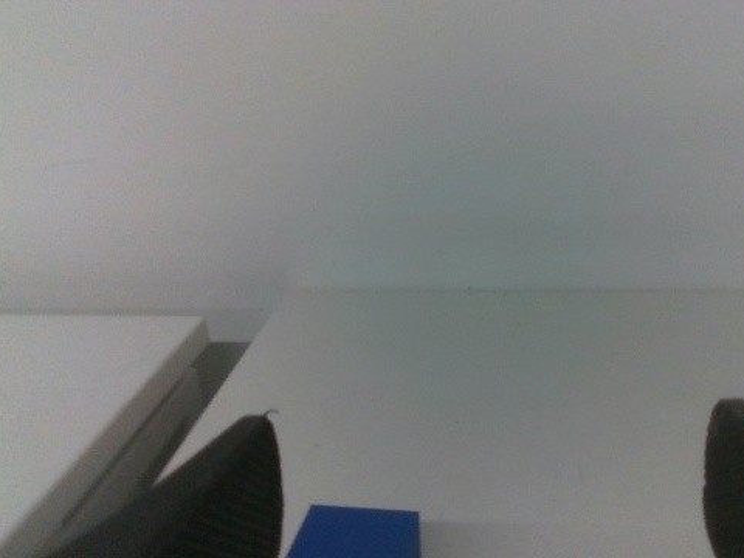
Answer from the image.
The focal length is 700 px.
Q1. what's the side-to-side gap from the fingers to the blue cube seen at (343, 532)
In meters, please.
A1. 0.059 meters left

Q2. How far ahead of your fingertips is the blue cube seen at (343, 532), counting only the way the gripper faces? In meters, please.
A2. 0.143 meters

